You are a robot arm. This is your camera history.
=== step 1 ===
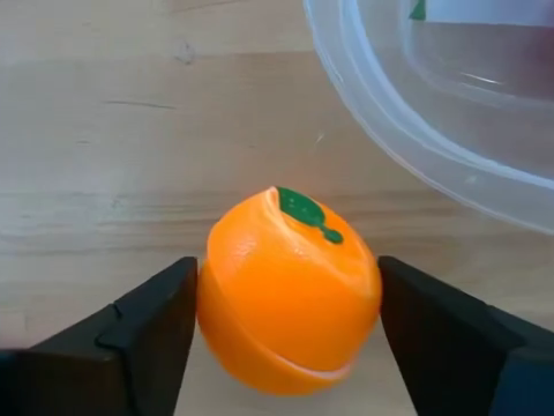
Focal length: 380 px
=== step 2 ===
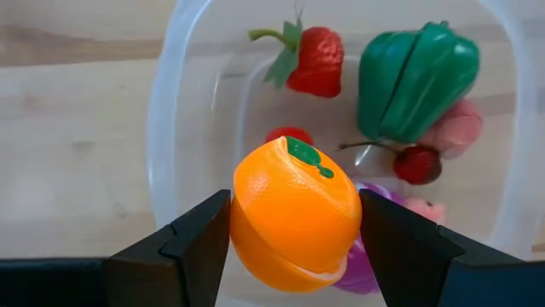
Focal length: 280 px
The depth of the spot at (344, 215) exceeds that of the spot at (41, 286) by 5.7cm.
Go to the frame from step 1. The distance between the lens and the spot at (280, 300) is 9.1cm.
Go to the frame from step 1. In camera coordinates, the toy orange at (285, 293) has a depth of 9.1cm.
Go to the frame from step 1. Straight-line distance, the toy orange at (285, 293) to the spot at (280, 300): 0.2cm.
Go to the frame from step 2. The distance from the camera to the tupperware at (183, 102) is 15.5cm.
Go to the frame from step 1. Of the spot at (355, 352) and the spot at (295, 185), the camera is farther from the spot at (295, 185).
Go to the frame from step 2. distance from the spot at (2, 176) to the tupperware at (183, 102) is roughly 11.2cm
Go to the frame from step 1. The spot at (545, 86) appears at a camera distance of 12.6cm.
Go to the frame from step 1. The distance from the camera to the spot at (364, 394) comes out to 14.0cm.
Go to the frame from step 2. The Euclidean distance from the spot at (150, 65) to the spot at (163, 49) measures 1.1cm.
